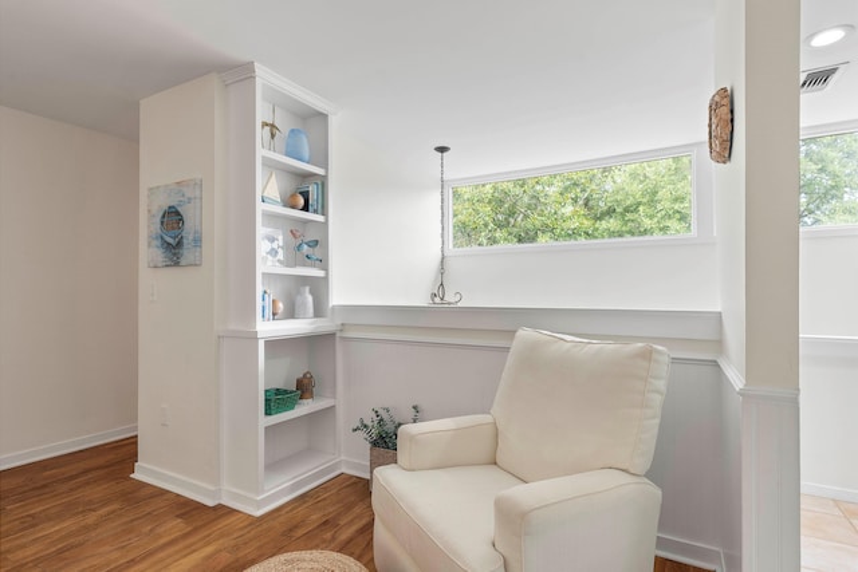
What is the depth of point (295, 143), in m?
2.670
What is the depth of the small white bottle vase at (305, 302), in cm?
271.1
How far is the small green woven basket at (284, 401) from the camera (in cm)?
250.8
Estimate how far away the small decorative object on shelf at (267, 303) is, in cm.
242.9
